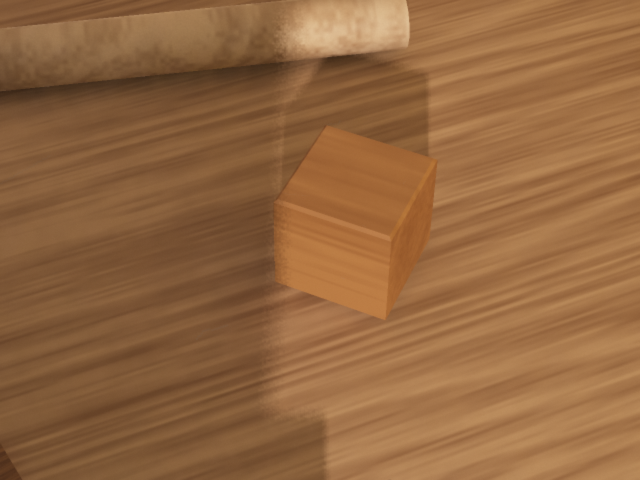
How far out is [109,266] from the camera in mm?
471

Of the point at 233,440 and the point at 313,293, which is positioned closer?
the point at 233,440

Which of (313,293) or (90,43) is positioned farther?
(90,43)

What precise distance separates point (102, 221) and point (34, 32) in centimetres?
9.0

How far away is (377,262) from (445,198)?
2.83 inches

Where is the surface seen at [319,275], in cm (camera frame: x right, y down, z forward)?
(0.0, 1.2, 45.2)

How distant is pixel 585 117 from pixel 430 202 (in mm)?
102

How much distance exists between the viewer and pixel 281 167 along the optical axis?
0.507 metres

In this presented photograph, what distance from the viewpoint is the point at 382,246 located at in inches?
16.84

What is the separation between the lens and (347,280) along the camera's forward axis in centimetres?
44.8

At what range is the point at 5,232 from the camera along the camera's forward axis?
482 mm

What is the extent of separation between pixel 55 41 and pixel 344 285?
0.536ft

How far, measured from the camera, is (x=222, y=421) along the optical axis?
426 millimetres

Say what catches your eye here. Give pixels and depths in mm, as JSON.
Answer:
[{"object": "block", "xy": [353, 221], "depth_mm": 429}]

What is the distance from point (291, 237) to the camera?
1.458 ft

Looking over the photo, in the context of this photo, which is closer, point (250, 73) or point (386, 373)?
point (386, 373)

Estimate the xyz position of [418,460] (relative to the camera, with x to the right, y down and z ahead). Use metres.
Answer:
(0.031, 0.070, 0.416)

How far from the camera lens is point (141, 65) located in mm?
527
